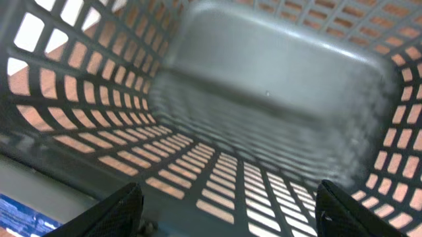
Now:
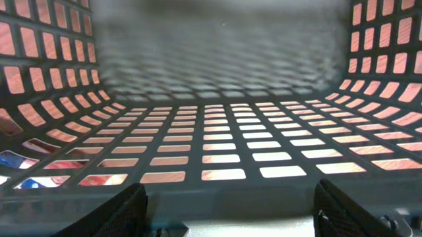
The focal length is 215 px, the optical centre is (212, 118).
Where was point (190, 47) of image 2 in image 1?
[254, 129]
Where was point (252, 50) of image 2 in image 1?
[312, 134]
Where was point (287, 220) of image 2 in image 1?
out of view
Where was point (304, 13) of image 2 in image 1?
[361, 102]
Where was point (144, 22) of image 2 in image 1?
[214, 108]
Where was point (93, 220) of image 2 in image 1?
on the gripper
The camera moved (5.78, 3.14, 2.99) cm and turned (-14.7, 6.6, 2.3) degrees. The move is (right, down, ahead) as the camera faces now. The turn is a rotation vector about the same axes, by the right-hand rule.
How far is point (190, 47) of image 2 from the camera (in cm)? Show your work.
Same point in image 1: (254, 129)
Lens distortion: small
Corrected for the turn = (254, 129) rotated by (14.7, -6.6, -2.3) degrees = (229, 72)
Disparity in x = 229 − 190 = 39 px
Pixels from centre = 229 − 212 = 17 px
Depth = (focal length × move right − pixels from centre × move ahead) ÷ disparity = (215 × 5.78 − 17 × 2.99) ÷ 39 = (1242.7 − 50.83) ÷ 39 = 1191.87 ÷ 39 = 30.6 cm
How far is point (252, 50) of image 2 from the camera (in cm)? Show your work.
Same point in image 1: (312, 134)
Lens distortion: small
Corrected for the turn = (312, 134) rotated by (14.7, -6.6, -2.3) degrees = (284, 75)
Disparity in x = 284 − 252 = 32 px
Pixels from centre = 284 − 212 = 72 px
Depth = (focal length × move right − pixels from centre × move ahead) ÷ disparity = (215 × 5.78 − 72 × 2.99) ÷ 32 = (1242.7 − 215.28) ÷ 32 = 1027.42 ÷ 32 = 32.1 cm
